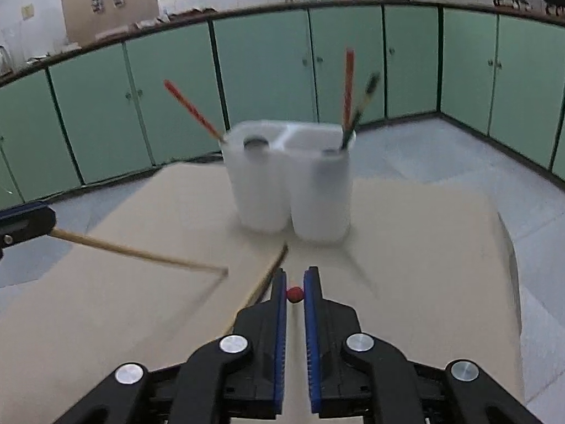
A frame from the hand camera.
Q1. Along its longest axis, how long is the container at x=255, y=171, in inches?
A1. ~5.4in.

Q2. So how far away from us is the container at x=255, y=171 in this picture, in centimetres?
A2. ~37.1cm.

